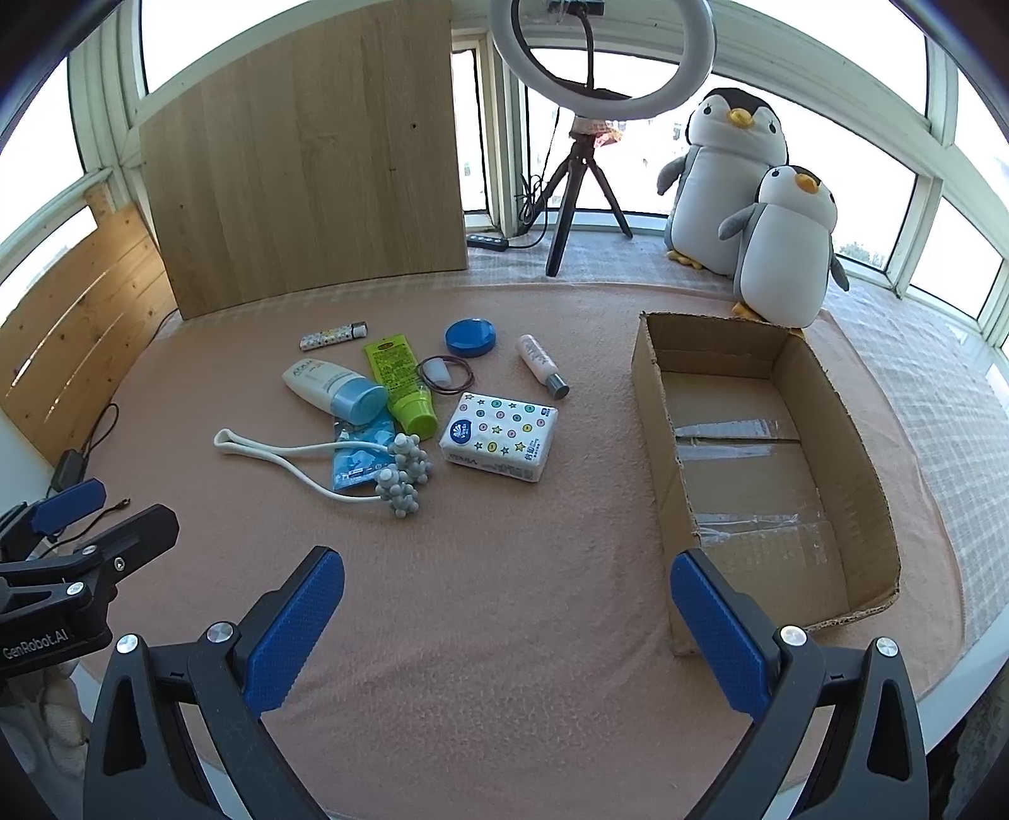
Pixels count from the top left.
(1) How far into the scene is the blue sachet, counting from the camera? Measure in inches.
Solution: ~11.7 in
(2) Check which of the blue tin and the massager is farther from the camera.
Solution: The blue tin
(3) Camera distance of the small bottle? Measure in inches.
Solution: ~13.2 in
(4) What depth would a depth sensor at the camera report for the patterned stick? Measure in inches.
Solution: ~15.7 in
(5) From this photo, how wide is the tissue pack? Measure in inches.
Solution: ~3.0 in
(6) Which sits closer to the camera, the mat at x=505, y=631 or the tissue pack, in this frame?
Solution: The mat
(7) I'd like to know the distance between the blue tin at x=470, y=337 and the small bottle at x=543, y=366. Measure in inches.
Solution: ~3.3 in
